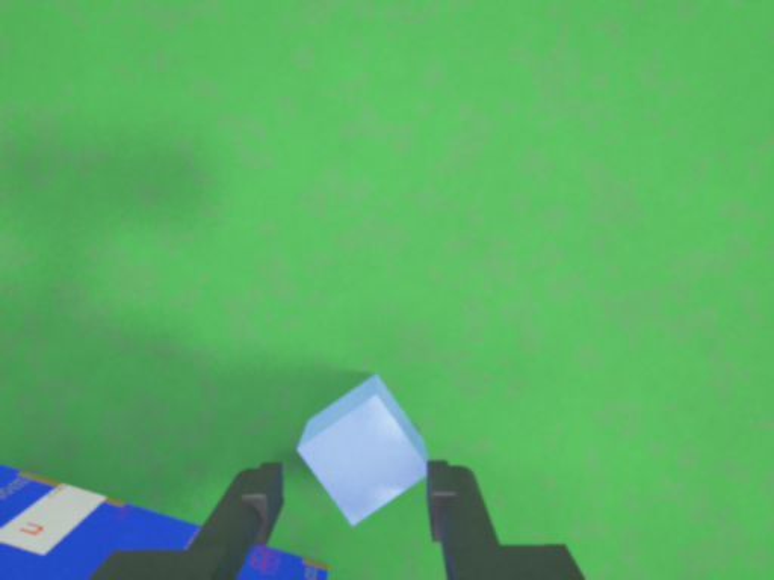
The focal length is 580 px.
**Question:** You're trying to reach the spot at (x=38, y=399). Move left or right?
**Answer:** left

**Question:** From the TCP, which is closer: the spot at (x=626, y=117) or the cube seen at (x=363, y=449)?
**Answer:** cube seen at (x=363, y=449)

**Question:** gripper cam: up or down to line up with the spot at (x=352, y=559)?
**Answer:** down

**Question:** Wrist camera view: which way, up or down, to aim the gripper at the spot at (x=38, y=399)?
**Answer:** up

